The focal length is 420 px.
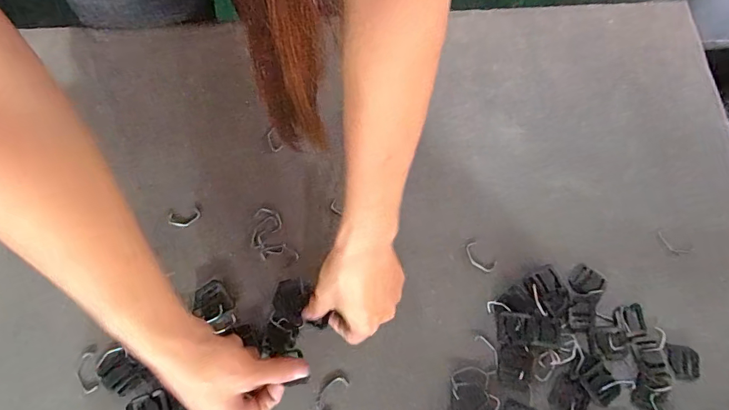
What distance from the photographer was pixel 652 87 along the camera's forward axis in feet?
1.698

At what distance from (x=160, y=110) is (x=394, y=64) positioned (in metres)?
0.310

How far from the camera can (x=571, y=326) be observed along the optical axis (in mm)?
416

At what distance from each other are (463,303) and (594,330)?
13.1 centimetres

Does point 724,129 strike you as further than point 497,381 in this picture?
Yes

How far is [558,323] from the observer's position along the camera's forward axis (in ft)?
1.364

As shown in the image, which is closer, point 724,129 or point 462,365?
point 462,365

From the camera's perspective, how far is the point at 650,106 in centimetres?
50.7

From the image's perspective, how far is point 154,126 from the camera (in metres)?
0.453

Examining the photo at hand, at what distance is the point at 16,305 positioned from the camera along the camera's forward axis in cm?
41.0

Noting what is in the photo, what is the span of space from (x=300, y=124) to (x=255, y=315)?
0.191m

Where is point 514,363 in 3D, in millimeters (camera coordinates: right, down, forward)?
(146, 155, 405)

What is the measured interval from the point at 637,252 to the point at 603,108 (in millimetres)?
179

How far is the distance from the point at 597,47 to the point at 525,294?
0.334 meters

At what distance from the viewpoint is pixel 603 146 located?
19.29 inches

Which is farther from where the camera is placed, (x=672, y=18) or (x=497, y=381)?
(x=672, y=18)

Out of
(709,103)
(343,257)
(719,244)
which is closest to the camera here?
(343,257)

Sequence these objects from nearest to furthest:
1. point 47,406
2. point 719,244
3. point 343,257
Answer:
point 343,257
point 47,406
point 719,244

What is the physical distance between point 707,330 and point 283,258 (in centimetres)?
44.0

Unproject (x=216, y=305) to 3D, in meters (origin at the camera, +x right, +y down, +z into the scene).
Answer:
(-0.144, 0.098, 0.405)

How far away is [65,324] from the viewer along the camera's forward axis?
0.402 metres

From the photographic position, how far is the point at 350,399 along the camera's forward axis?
0.395 meters

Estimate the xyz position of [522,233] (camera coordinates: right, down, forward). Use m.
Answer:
(0.167, 0.030, 0.439)
